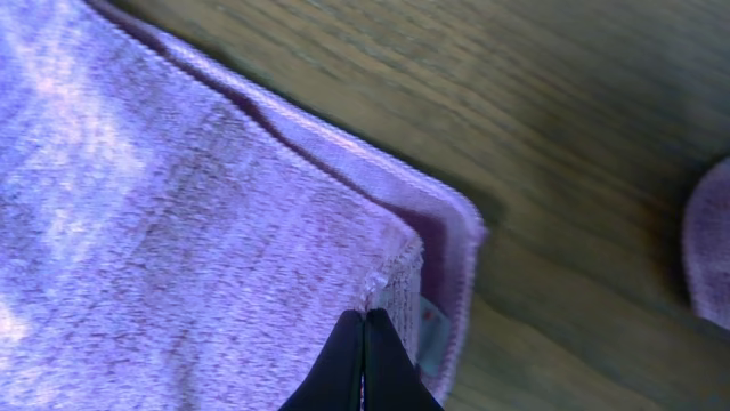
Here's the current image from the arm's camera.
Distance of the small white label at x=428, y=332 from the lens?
About 13.2 centimetres from the camera.
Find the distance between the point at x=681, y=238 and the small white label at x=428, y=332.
Roughly 10.5 centimetres in a straight line.
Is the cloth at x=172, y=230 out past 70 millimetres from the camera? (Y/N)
Y.
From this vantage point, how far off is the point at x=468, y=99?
Close to 14.2 centimetres.
